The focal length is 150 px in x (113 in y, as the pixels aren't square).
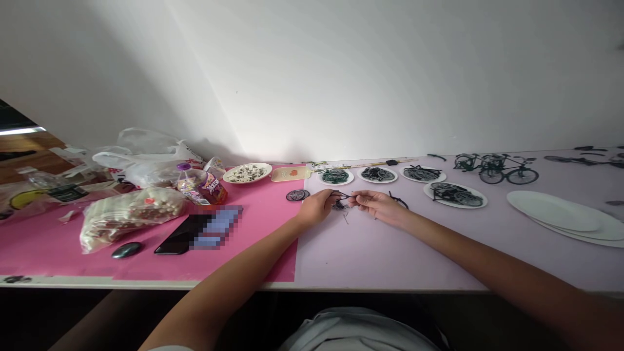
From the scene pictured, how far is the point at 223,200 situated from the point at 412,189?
2.117 feet

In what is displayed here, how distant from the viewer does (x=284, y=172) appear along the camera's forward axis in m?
0.704

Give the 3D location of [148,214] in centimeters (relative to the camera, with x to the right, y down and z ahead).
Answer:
(-46.9, 14.7, 44.2)

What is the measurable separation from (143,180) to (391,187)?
2.959ft

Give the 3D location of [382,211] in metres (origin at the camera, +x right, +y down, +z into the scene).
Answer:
(0.167, 0.109, 0.358)

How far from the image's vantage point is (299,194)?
1.740 feet

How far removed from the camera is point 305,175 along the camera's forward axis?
660mm

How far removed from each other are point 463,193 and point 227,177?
837 mm

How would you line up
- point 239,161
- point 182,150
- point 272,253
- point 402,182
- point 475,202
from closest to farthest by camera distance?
point 272,253
point 475,202
point 402,182
point 182,150
point 239,161

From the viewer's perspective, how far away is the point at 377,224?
39.7 cm

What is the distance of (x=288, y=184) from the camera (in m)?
0.621

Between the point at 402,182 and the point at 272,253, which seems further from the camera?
the point at 402,182

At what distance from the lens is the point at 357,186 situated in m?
0.559

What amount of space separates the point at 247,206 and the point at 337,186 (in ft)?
1.060

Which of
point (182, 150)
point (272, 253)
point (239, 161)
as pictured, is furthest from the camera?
point (239, 161)

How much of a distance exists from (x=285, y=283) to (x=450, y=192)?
0.559 meters

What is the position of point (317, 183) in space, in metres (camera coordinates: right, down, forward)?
(0.026, 0.039, 0.591)

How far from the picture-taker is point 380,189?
53.2 centimetres

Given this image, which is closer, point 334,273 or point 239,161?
point 334,273

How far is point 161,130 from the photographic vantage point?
2.316ft

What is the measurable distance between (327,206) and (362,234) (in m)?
0.121

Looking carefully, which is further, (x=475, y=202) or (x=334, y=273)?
(x=475, y=202)

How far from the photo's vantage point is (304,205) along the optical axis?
15.08 inches
